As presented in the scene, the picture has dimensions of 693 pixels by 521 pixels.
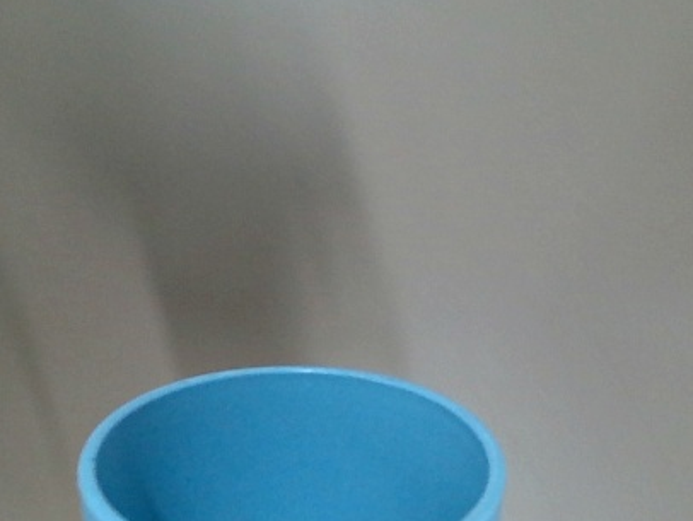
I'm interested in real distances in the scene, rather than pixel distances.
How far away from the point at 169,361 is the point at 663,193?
0.868 ft

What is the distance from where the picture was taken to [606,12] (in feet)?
1.11

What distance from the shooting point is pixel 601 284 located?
1.098 ft

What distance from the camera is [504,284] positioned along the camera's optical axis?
33.5 cm

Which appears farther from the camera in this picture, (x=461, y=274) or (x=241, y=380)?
(x=461, y=274)

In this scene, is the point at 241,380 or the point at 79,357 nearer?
the point at 241,380

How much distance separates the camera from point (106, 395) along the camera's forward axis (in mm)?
336

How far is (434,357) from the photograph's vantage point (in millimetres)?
334

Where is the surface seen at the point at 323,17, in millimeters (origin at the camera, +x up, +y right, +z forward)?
(121, -12, 342)

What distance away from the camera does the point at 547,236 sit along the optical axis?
0.34m

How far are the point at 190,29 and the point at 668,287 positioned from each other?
275mm

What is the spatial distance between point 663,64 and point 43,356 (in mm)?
348

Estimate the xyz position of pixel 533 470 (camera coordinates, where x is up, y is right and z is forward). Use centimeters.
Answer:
(-10.8, 9.6, 33.2)

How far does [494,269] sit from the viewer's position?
33.6cm

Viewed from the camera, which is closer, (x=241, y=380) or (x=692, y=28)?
(x=241, y=380)

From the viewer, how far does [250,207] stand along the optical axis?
33.9 centimetres

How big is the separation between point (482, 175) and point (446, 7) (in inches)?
3.35

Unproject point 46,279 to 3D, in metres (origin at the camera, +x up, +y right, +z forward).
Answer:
(-0.010, -0.154, 0.339)

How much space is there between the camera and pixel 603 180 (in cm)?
33.7

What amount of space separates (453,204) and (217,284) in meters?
0.13

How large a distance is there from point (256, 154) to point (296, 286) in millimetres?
69
